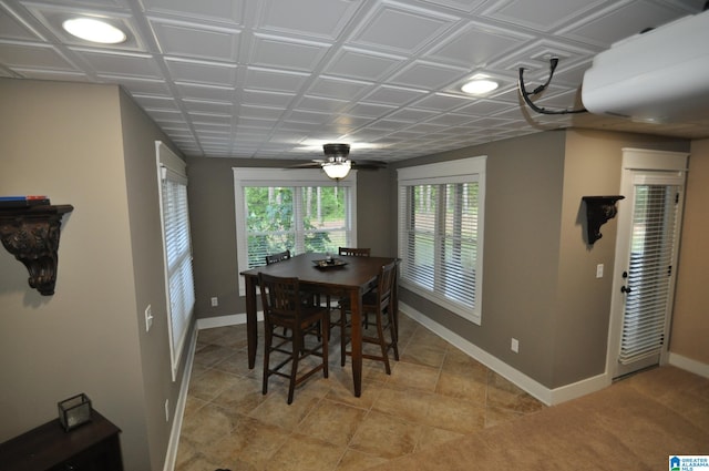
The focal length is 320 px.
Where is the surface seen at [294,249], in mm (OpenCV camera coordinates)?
(-926, 221, 4918)

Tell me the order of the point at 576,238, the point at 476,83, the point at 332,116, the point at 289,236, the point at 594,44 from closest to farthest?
the point at 594,44
the point at 476,83
the point at 332,116
the point at 576,238
the point at 289,236

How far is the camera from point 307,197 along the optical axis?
16.1 ft

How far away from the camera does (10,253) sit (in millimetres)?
1362

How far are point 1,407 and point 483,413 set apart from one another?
3048 mm

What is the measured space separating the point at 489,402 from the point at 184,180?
3801 mm

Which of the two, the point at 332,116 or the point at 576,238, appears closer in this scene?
the point at 332,116

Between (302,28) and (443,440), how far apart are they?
2.71 meters

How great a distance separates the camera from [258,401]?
2883 mm

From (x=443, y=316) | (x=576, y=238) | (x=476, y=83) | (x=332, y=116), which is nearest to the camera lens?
(x=476, y=83)

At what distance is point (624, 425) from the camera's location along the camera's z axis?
2453 millimetres

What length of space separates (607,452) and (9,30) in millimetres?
3677

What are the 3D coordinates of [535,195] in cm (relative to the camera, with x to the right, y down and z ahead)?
(159, -35, 282)

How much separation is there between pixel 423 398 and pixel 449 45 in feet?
9.17

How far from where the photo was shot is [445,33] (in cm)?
105

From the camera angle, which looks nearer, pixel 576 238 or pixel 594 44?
pixel 594 44

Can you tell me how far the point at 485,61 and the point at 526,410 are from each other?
2.78 m

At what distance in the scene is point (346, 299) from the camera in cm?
341

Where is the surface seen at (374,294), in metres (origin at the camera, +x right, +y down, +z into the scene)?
(0.23, 0.65, 3.55)

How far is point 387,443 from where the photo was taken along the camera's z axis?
2.38 metres

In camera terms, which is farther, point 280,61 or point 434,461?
point 434,461

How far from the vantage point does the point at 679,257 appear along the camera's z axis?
3297mm

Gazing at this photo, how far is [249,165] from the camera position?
14.6ft
